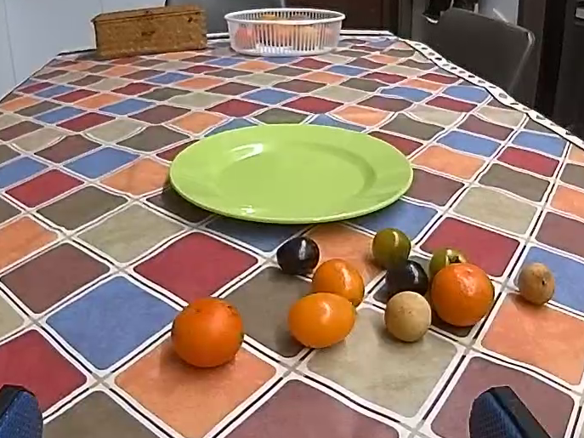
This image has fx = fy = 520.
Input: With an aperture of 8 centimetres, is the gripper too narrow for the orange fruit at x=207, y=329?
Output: no
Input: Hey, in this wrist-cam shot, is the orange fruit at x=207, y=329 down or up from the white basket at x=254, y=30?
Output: down
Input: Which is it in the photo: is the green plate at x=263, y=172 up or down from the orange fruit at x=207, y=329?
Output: up
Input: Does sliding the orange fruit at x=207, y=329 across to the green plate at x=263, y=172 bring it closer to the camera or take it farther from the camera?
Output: farther
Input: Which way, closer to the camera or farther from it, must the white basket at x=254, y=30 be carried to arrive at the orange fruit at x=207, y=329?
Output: closer
